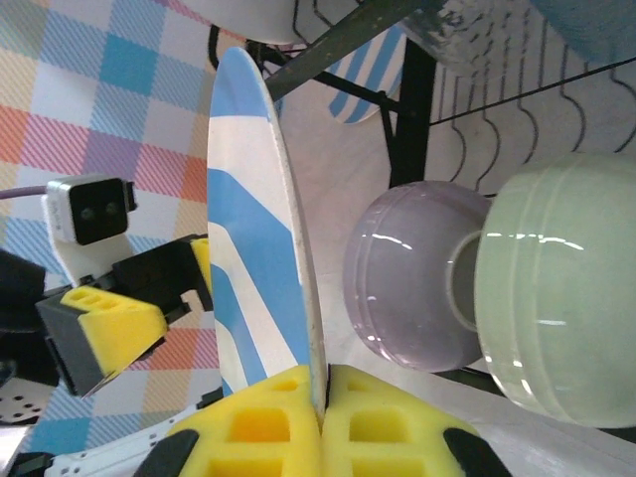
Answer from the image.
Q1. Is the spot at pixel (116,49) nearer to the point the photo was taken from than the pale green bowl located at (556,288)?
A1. No

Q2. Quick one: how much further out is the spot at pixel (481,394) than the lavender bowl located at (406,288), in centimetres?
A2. Something like 10.4 cm.

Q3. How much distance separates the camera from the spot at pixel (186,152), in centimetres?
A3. 77.6 cm or so.

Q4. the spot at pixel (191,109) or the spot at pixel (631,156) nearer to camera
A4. The closer one is the spot at pixel (631,156).

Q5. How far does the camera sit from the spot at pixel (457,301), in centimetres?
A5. Estimated at 26.0 cm.

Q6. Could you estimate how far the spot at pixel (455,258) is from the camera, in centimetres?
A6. Around 25.9 cm.

